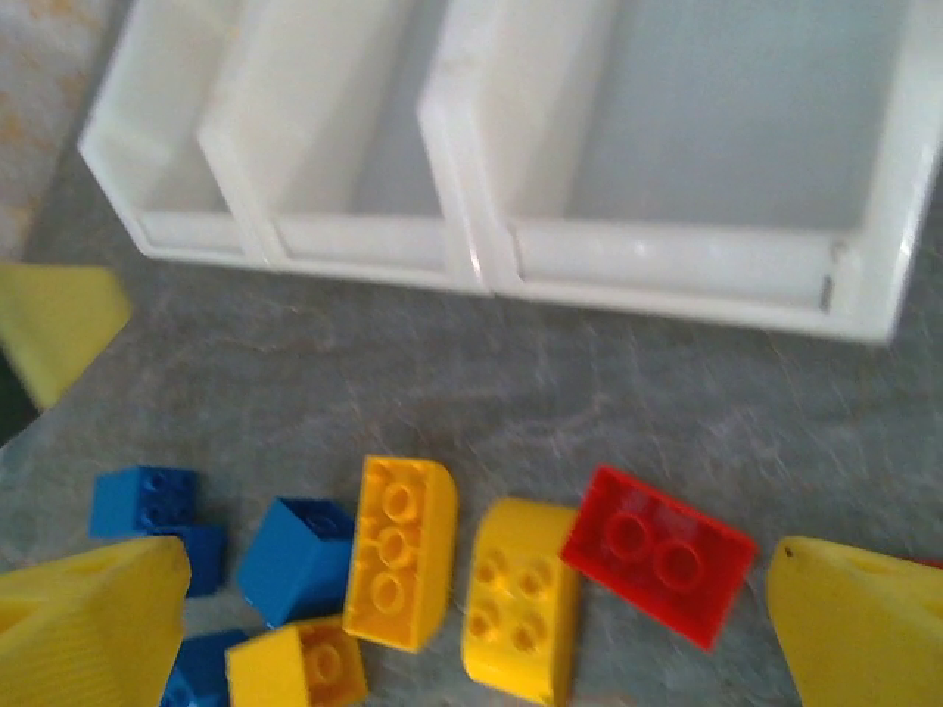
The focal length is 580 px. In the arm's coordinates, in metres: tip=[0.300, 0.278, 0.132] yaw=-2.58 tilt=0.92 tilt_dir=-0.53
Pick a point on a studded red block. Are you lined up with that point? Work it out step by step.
Studded red block: at (672, 560)
Spot straight below the gripper: (642, 557)
Error right in the picture ≈ 0.008 m
Error up in the picture ≈ 0.000 m
Picture right, in the arm's axes = (cos(yaw), sin(yaw)) = (cos(-2.58), sin(-2.58)) = (-0.846, -0.533)
Picture up, in the arm's axes = (-sin(yaw), cos(yaw)) = (0.533, -0.846)
Move = error right · picture right + error up · picture up = 0.008 · (-0.846, -0.533) + 0.000 · (0.533, -0.846) = (-0.007, -0.004) m
Target = tip + move = (0.300, 0.278) + (-0.007, -0.004) = (0.293, 0.274) m
Distance to move = √((-0.007)² + (-0.004)²) = 0.008 m
Lined up (within 0.02 m)? 0.008 < 0.02, so yes
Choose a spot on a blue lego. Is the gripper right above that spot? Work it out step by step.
Blue lego: at (296, 563)
Spot straight below the gripper: (642, 557)
Error right in the picture ≈ -0.127 m
Error up in the picture ≈ -0.003 m
Picture right, in the arm's axes = (cos(yaw), sin(yaw)) = (cos(-2.58), sin(-2.58)) = (-0.846, -0.533)
Picture up, in the arm's axes = (-sin(yaw), cos(yaw)) = (0.533, -0.846)
Move = error right · picture right + error up · picture up = -0.127 · (-0.846, -0.533) + (-0.003) · (0.533, -0.846) = (0.106, 0.070) m
Target = tip + move = (0.300, 0.278) + (0.106, 0.070) = (0.406, 0.348) m
Distance to move = √(0.106² + 0.070²) = 0.127 m
Lined up (within 0.02 m)? 0.127 ≥ 0.02, so no
